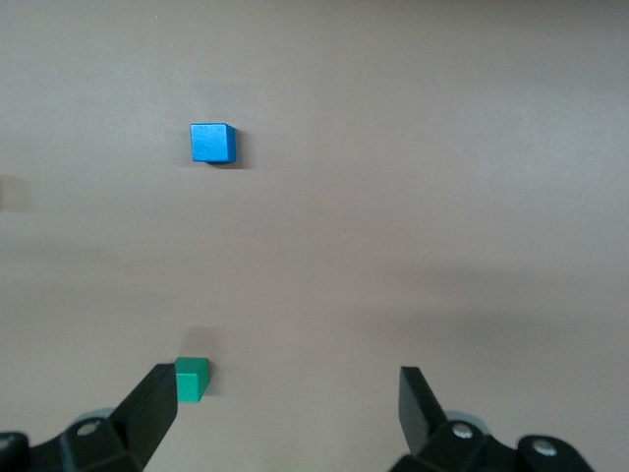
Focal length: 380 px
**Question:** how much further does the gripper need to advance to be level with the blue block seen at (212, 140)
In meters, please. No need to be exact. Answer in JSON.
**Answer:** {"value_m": 0.36}

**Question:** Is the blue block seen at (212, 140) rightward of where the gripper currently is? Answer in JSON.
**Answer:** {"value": false}

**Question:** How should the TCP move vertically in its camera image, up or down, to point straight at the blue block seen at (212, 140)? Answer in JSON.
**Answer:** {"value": "up"}

